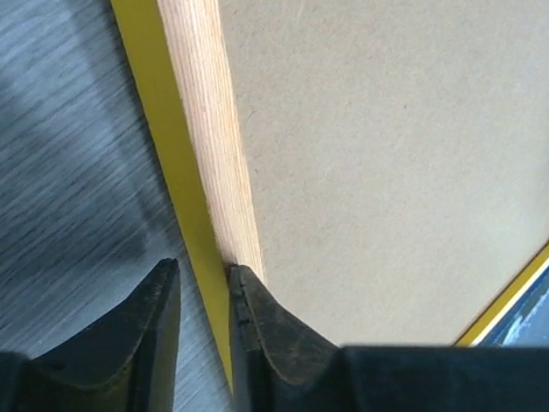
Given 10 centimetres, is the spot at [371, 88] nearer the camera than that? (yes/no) No
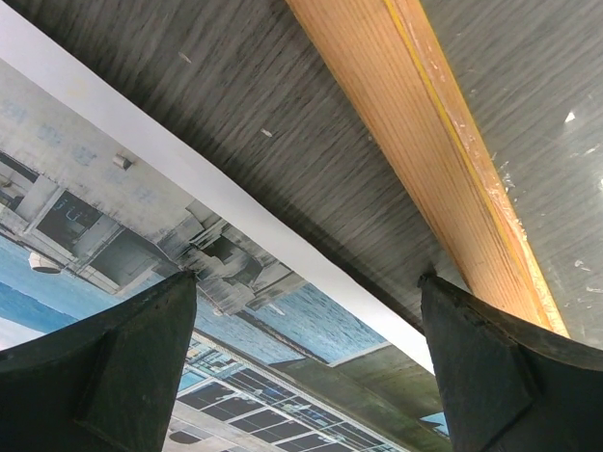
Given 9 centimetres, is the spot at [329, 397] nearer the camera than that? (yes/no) No
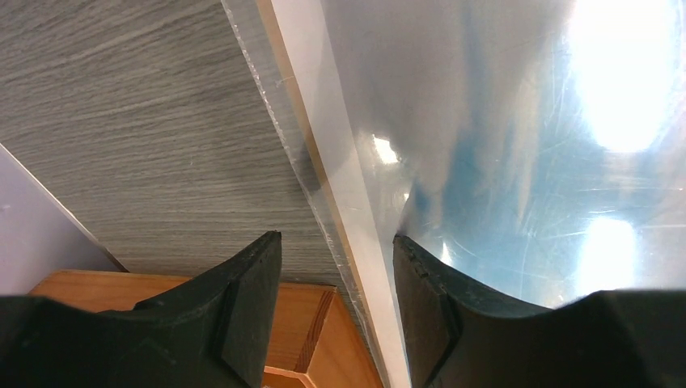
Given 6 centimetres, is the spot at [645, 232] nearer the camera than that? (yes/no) No
